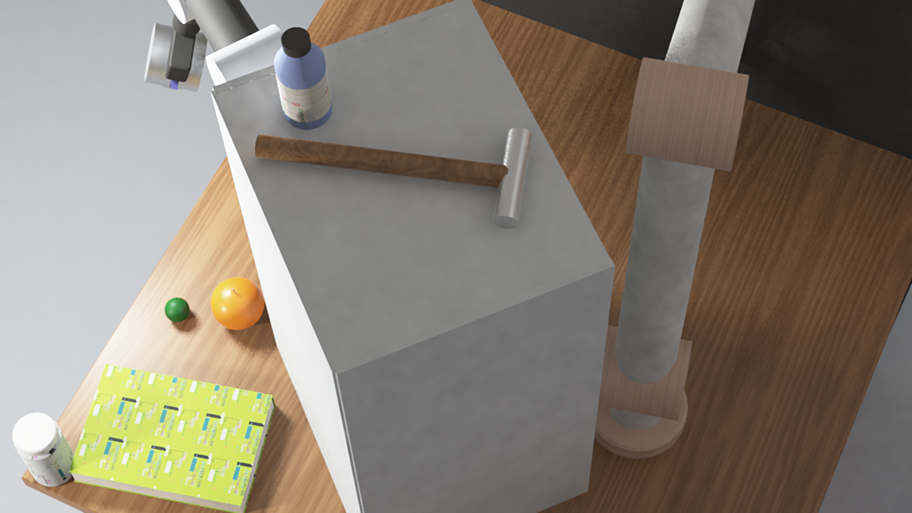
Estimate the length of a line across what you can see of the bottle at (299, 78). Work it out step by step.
Physical size ~ 5.2 cm
Endpoints: (278, 82), (327, 73)
Size in pixels = sqrt((327 - 278)**2 + (82 - 73)**2) = 50 px
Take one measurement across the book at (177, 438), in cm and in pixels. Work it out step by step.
Physical size ~ 25.0 cm
Endpoints: (85, 421), (261, 455)
Size in pixels = sqrt((261 - 85)**2 + (455 - 421)**2) = 179 px
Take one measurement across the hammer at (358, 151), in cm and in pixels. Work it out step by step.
Physical size ~ 29.0 cm
Endpoints: (258, 135), (525, 180)
Size in pixels = sqrt((525 - 258)**2 + (180 - 135)**2) = 271 px
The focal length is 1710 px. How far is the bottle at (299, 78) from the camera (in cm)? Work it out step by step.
Distance = focal length * physical size / size in pixels = 1710 * 5.2 / 50 = 177.8 cm
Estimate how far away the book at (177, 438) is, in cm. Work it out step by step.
Distance = focal length * physical size / size in pixels = 1710 * 25.0 / 179 = 238.8 cm
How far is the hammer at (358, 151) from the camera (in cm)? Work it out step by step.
Distance = focal length * physical size / size in pixels = 1710 * 29.0 / 271 = 183.0 cm
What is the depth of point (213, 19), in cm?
210.2
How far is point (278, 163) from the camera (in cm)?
184.0
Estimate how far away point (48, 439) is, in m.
2.250
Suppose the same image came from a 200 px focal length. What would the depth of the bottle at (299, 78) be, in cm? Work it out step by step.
Distance = focal length * physical size / size in pixels = 200 * 5.2 / 50 = 20.8 cm
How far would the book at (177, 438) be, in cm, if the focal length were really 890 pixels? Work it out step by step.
Distance = focal length * physical size / size in pixels = 890 * 25.0 / 179 = 124.3 cm
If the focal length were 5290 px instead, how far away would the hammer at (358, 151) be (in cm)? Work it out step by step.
Distance = focal length * physical size / size in pixels = 5290 * 29.0 / 271 = 566.1 cm
